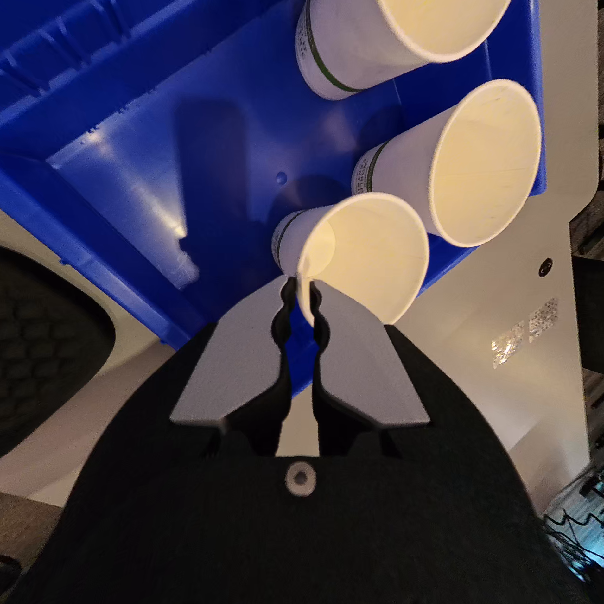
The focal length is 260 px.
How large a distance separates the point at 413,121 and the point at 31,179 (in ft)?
0.931

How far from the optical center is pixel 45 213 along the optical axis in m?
0.138

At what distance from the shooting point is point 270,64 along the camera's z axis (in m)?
0.188

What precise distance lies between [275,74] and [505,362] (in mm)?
627

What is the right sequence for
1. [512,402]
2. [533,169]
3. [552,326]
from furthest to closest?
1. [512,402]
2. [552,326]
3. [533,169]

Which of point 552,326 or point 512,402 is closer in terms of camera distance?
point 552,326

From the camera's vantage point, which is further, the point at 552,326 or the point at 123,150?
the point at 552,326

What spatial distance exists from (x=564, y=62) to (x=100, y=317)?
535mm

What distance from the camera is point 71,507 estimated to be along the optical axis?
0.048 metres

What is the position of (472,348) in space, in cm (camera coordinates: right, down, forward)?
(31.1, 8.3, 46.3)

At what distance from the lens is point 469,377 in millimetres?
493

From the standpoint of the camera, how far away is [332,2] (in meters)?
0.130

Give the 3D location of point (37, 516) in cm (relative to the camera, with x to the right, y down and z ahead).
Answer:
(-102.4, 83.0, 99.9)

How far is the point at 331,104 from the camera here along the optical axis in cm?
21.1

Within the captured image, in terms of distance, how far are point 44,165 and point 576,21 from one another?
51.2 cm

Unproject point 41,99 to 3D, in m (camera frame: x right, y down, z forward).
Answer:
(-0.125, -0.098, 0.123)

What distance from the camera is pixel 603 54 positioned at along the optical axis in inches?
46.19

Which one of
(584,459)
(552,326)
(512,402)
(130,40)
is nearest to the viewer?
(130,40)

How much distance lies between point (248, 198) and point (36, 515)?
1.551 m

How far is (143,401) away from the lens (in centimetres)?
6.6

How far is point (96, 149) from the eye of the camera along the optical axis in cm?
17.1

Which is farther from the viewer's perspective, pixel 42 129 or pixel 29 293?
pixel 29 293

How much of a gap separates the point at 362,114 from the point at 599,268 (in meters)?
0.778
